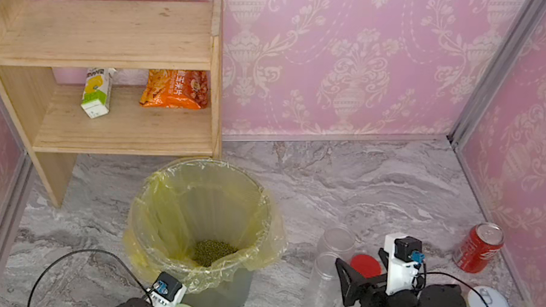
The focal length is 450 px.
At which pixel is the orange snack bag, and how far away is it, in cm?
(165, 89), 96.6 cm
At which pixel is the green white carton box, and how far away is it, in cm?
(95, 101), 94.3 cm
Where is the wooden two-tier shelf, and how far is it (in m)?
(80, 77), 0.990 m
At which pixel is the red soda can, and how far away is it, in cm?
(482, 242), 90.0 cm
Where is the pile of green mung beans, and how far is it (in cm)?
(202, 250), 98.5 cm
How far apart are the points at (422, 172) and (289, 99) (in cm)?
38.8
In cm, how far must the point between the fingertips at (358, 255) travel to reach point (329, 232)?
11.5
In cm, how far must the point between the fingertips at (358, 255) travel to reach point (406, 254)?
14.5
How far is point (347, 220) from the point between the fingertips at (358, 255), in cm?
27.7
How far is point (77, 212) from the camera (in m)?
1.082
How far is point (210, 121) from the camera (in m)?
0.841
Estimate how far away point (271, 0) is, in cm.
95.7
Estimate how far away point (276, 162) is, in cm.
117.8
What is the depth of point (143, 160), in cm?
118.4
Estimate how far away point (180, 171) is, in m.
0.814
